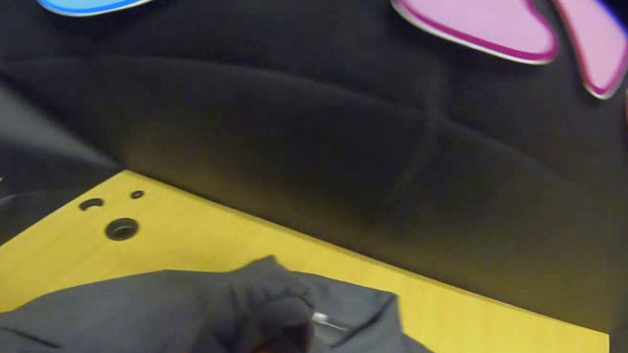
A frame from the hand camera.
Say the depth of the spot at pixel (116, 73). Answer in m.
approximately 0.303 m
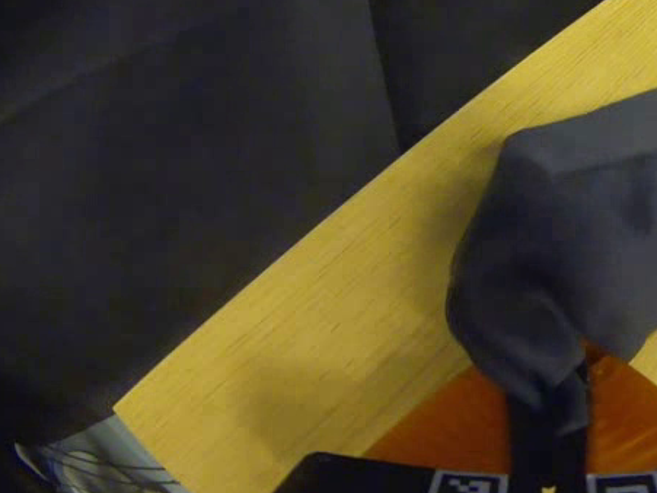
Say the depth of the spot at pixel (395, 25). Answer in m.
approximately 0.533 m
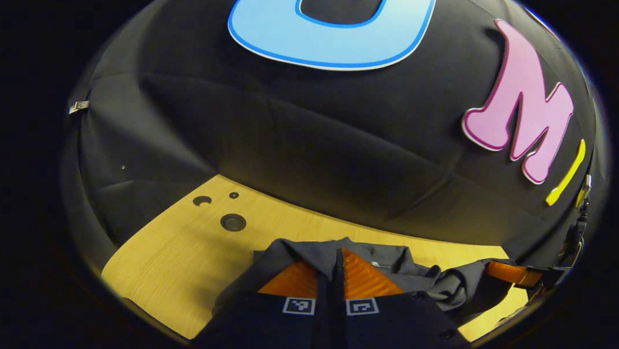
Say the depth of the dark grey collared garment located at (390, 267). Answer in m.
approximately 0.314 m
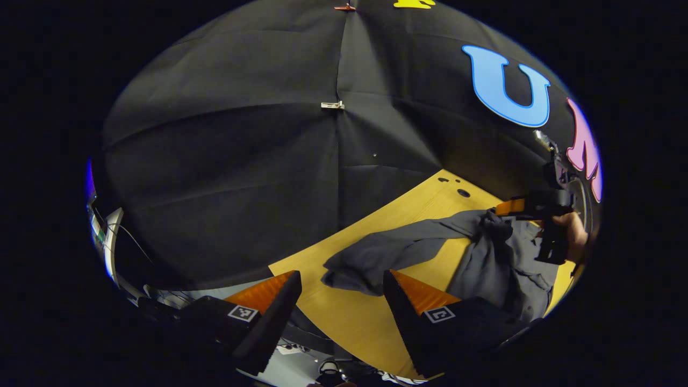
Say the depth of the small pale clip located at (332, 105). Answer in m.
approximately 0.567 m
